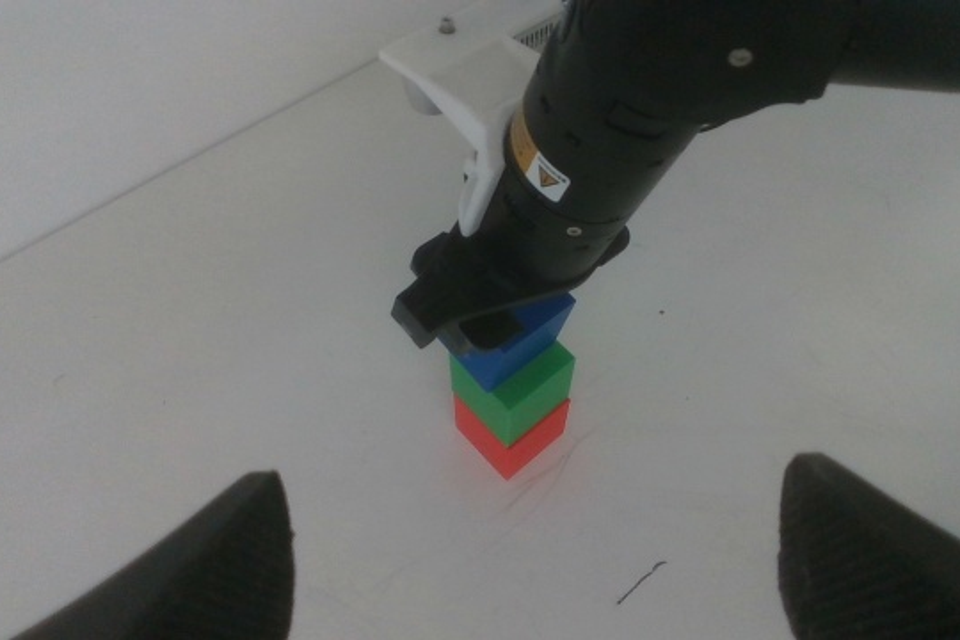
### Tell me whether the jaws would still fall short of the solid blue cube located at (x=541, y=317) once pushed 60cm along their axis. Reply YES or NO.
NO.

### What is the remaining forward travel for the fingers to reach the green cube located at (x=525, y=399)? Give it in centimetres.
28.5cm.

